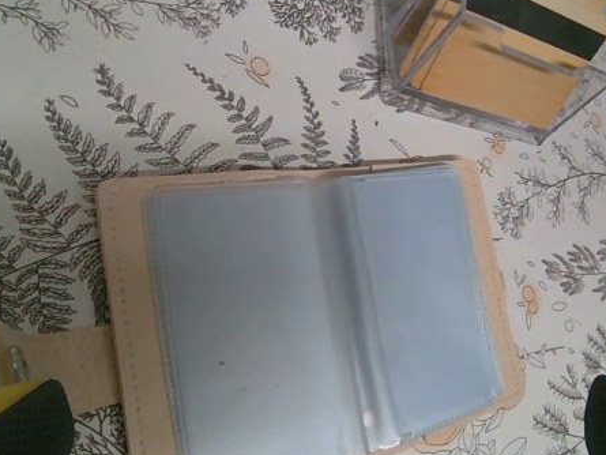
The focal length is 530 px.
how much deeper in the frame is the surface at x=537, y=36 than the surface at x=258, y=81
Give it in cm.
=> 3.1 cm
Report the depth difference of the surface at x=357, y=161 with respect to the surface at x=180, y=209. Give it in cm.
=> 4.3 cm
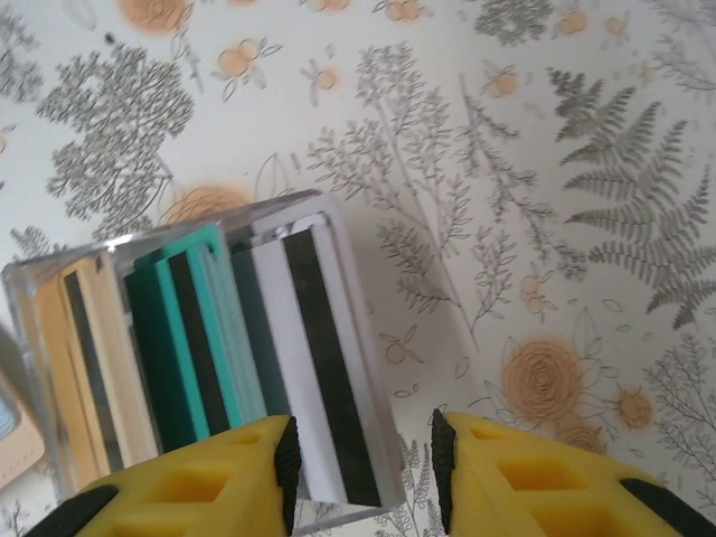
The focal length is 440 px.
how much deeper in the frame is the surface at x=487, y=413 than the surface at x=185, y=327
Give it in cm.
=> 7.0 cm
Report the depth difference of the surface at x=608, y=396 with respect to the surface at x=128, y=248. Give it in cm.
=> 8.1 cm
